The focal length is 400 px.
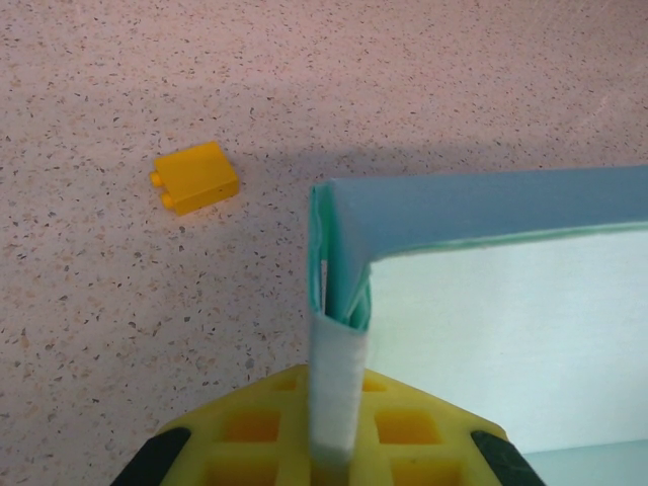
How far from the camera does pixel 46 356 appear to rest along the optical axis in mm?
179

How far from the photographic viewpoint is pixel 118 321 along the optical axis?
0.631ft

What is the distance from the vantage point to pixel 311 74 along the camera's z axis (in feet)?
0.997

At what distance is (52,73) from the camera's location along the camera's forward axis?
25.5cm

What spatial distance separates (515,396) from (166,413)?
0.146m

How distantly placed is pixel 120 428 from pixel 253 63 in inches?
9.99

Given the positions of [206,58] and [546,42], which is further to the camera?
[546,42]

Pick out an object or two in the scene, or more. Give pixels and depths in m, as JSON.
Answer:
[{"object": "small yellow-orange brick", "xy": [197, 177], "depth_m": 0.222}]

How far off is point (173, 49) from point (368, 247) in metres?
0.291

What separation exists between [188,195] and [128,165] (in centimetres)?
5.1

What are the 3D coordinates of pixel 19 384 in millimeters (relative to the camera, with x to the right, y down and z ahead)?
(-134, 63, 172)

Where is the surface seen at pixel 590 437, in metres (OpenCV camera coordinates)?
(0.091, 0.066, 0.133)

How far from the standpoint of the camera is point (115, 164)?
0.233 m

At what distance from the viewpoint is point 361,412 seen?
0.220 ft

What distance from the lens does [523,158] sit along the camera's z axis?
307 millimetres

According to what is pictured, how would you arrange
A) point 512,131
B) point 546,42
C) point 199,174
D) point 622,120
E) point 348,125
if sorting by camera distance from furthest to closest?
point 546,42
point 622,120
point 512,131
point 348,125
point 199,174

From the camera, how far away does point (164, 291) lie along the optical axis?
0.204 metres

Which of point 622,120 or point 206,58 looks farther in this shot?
point 622,120
